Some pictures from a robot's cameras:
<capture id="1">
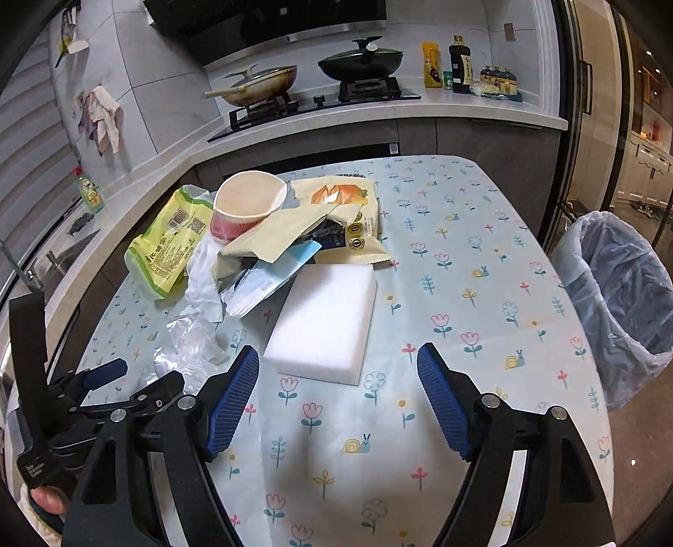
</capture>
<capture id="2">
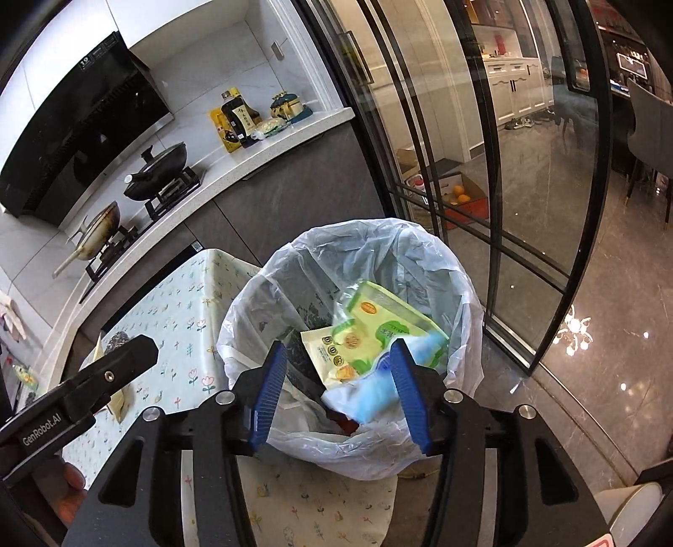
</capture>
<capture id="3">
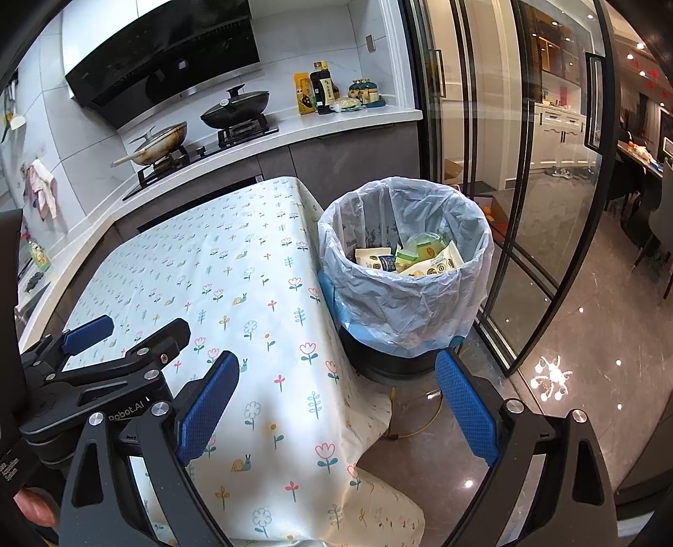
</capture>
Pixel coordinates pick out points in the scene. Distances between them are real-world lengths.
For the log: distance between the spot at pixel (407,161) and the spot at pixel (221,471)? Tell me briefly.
About 110.3 cm apart.
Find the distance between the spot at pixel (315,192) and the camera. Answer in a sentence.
The depth is 96.5 cm.
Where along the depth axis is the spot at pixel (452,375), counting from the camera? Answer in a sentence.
It's about 9.4 cm away.
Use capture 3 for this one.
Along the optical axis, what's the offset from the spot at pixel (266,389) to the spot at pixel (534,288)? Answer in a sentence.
My estimate is 42.7 cm.
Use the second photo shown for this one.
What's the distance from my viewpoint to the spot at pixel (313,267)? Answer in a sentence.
It's roughly 33.2 cm from the lens.
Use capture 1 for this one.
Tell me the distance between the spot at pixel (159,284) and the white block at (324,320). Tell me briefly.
Around 22.8 cm.
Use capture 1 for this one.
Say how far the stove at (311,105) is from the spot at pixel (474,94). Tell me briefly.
Roughly 63.7 cm in a straight line.
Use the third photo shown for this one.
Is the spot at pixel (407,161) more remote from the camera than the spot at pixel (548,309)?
Yes.
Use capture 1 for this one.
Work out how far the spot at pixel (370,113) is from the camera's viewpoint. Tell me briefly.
Roughly 61.9 cm.
